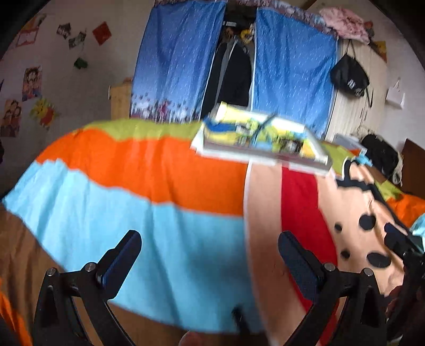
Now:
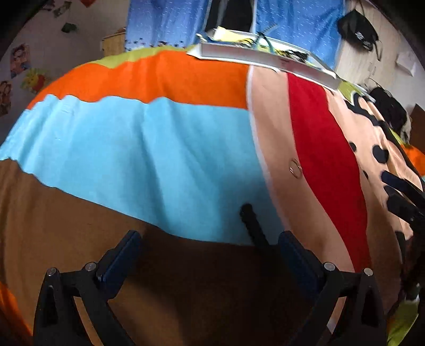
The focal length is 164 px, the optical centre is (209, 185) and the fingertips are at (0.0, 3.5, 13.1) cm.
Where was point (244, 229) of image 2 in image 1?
[233, 322]
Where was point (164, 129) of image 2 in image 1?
[172, 239]
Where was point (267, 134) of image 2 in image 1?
[258, 243]
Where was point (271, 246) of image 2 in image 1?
[252, 333]
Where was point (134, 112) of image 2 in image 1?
[144, 213]
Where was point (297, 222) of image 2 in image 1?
[275, 315]
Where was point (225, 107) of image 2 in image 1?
[224, 215]
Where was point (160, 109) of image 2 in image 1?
[167, 215]
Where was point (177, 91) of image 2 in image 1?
[181, 196]
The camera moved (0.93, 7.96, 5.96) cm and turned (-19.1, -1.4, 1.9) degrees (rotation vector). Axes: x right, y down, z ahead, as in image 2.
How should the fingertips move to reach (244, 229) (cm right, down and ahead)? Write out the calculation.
Same point in image 1: (233, 322)
Lens distortion: too large to triangulate
Depth by eye: about 15.0 cm
Right of the camera: about 3.3 cm
Down from the camera: about 4.2 cm
From the fingertips = (right, down, depth) - fingertips = (3.3, 4.2, 15.0) - (0.0, 3.5, 13.1) = (3.3, 0.7, 1.9) cm
Would the fingertips close on that exact spot? no
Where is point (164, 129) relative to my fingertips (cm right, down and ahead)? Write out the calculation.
Same point in image 1: (172, 239)
Lens distortion: too large to triangulate
Depth by eye: about 21.0 cm
Right of the camera: about -6.2 cm
Down from the camera: about -7.6 cm
From the fingertips = (right, down, depth) - fingertips = (-6.2, -7.6, 21.0) - (0.0, 3.5, 13.1) = (-6.2, -11.1, 7.9) cm
Would the fingertips close on that exact spot? no
